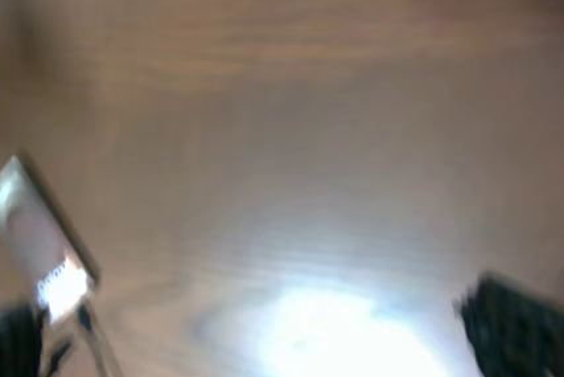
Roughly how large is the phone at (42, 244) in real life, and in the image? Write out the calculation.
Physical size: about 17.6 cm
Edge pixels: (1, 171), (78, 305)
Apparent size = sqrt((78 - 1)^2 + (305 - 171)^2) = 155 px
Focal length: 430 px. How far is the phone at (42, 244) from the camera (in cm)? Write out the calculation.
Depth = focal length * physical size / apparent size = 430 * 17.6 / 155 = 48.8 cm
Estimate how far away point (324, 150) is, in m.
0.349
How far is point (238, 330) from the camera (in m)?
0.379
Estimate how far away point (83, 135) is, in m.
0.439
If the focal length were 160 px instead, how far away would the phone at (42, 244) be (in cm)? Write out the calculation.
Depth = focal length * physical size / apparent size = 160 * 17.6 / 155 = 18.2 cm
